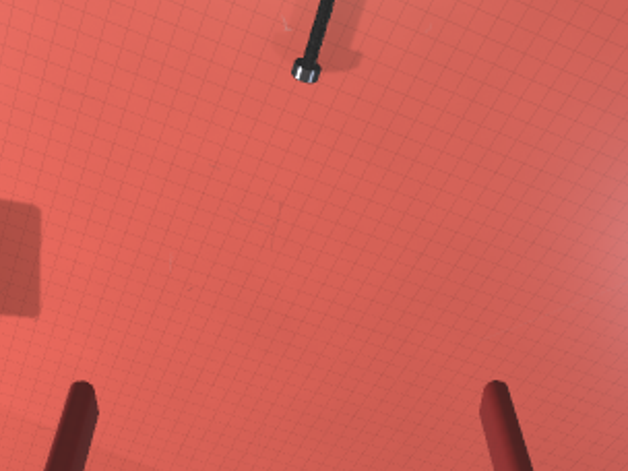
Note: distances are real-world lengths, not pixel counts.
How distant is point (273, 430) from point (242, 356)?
5.9 centimetres

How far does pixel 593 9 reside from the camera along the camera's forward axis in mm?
292

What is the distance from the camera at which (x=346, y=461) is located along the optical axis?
1.481 ft

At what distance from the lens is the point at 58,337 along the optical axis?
39.7 cm

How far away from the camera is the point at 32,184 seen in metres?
0.342

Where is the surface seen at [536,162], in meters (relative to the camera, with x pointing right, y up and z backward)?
(0.097, 0.032, -0.333)

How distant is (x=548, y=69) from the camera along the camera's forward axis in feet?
1.007

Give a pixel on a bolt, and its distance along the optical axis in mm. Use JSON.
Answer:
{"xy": [308, 63], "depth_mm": 298}

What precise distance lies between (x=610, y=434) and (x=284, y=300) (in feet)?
0.668

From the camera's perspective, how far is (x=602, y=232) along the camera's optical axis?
0.354 meters

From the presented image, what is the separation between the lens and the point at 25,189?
34.3cm

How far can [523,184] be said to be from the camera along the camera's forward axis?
13.37 inches

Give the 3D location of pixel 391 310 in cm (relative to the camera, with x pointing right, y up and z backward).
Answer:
(3.9, -3.7, -38.4)
